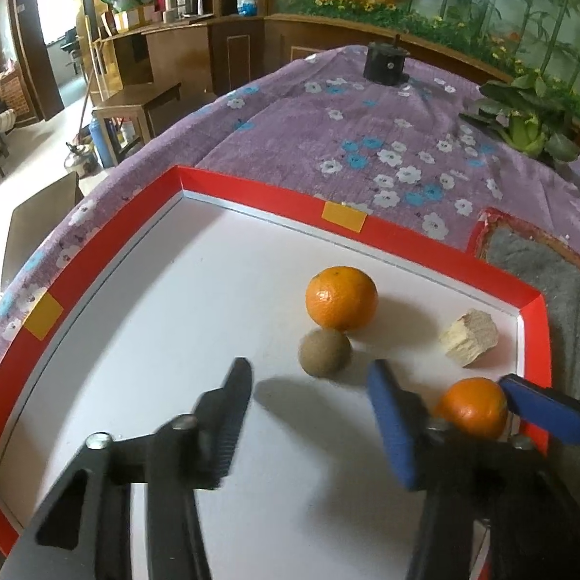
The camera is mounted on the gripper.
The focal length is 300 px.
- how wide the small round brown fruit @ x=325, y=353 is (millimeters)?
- 23 mm
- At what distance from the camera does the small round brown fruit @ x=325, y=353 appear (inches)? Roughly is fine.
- 5 in
